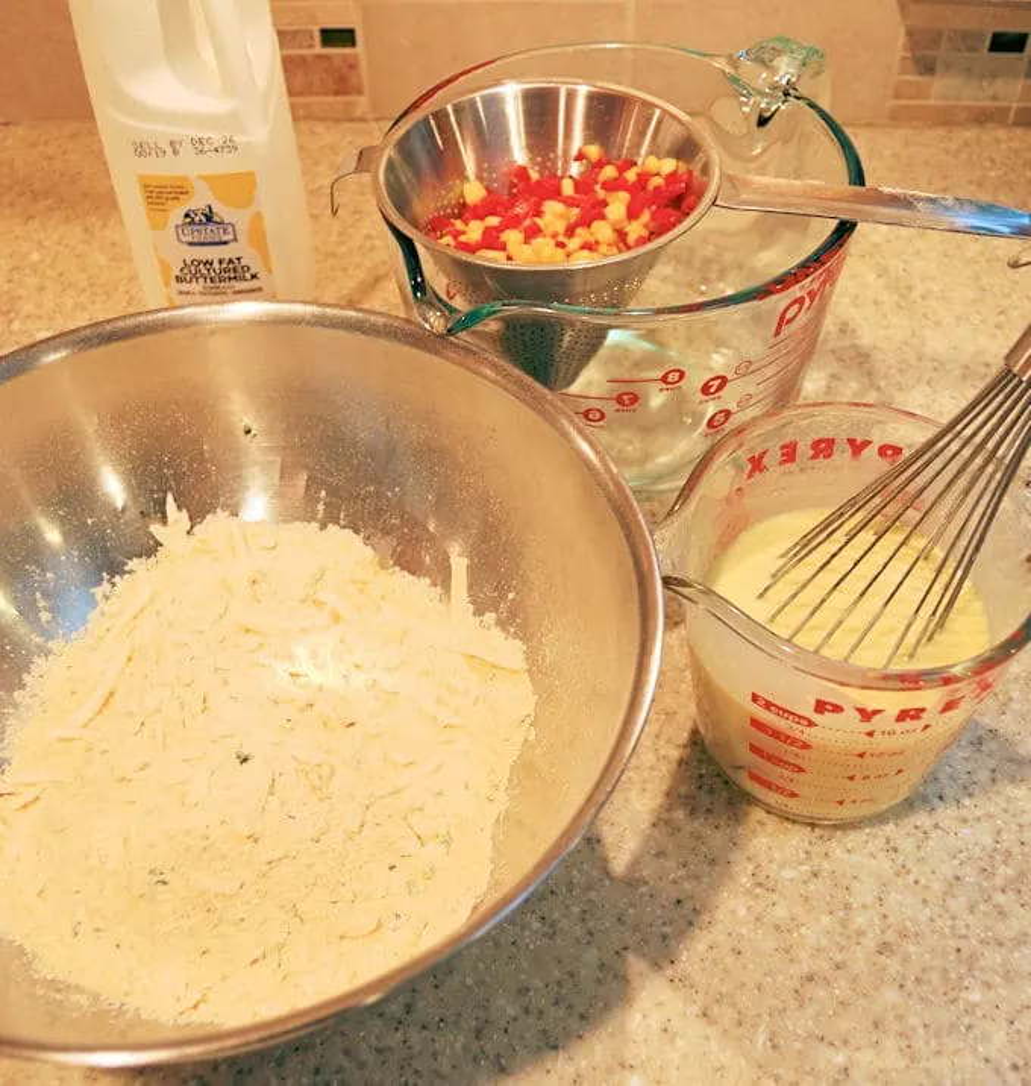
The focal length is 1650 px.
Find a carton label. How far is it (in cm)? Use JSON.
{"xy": [208, 235], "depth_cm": 69.1}
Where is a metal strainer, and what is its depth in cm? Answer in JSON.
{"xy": [552, 146], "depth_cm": 71.0}
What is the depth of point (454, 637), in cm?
63.3
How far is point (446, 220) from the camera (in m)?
0.693
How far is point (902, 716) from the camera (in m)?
0.553
